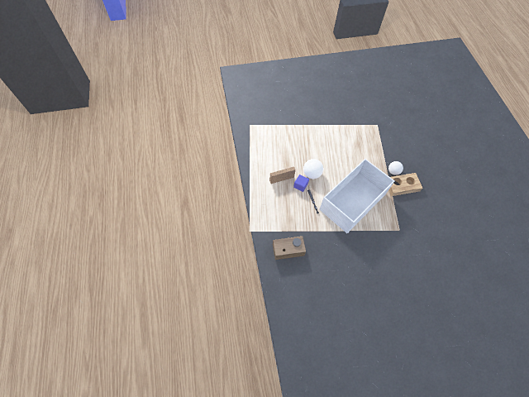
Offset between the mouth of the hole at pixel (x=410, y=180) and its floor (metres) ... 0.015
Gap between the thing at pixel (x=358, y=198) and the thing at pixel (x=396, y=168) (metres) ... 0.058
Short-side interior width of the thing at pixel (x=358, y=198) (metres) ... 0.095
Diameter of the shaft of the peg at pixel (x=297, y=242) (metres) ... 0.021
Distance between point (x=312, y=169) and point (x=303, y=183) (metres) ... 0.045
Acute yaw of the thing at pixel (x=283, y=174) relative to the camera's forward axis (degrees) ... 69
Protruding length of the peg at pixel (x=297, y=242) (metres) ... 0.007
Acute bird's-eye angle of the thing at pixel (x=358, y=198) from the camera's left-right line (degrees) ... 44
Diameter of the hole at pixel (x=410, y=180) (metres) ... 0.026
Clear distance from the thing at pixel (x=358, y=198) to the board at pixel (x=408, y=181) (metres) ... 0.012
